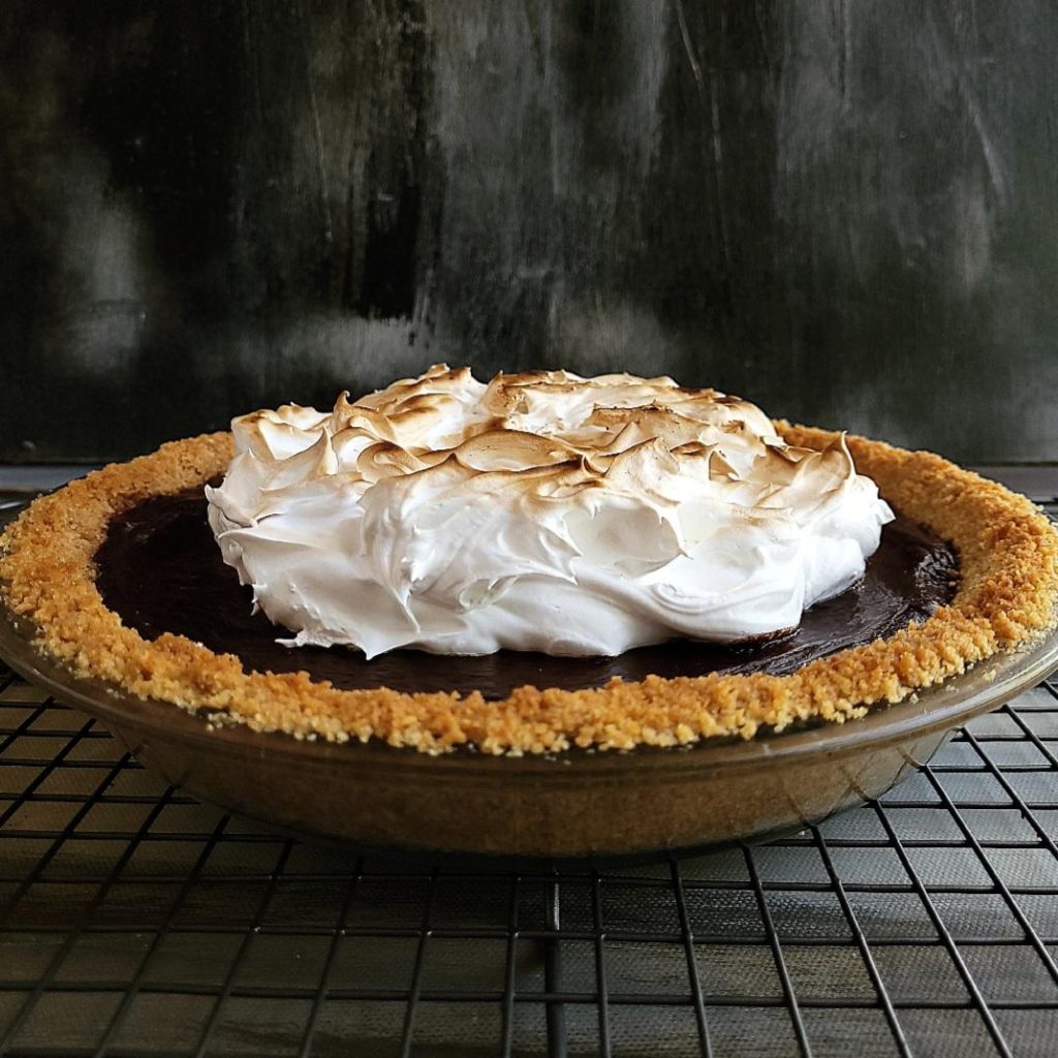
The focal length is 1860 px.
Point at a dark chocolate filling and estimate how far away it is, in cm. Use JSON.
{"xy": [222, 617], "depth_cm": 41.9}
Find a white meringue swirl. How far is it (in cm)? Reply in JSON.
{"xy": [539, 519], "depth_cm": 39.4}
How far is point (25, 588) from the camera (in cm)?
42.8
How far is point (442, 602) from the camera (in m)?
0.395
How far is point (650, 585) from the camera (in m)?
0.396
